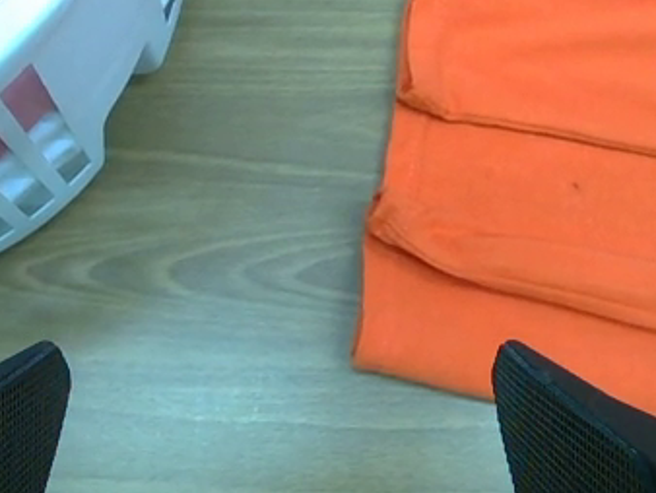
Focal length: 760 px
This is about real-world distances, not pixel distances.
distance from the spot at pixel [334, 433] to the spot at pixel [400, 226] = 3.7 inches.
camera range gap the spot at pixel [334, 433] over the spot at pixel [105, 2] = 2.6 inches.
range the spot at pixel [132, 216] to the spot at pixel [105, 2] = 4.4 inches.
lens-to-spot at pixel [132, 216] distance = 13.5 inches.
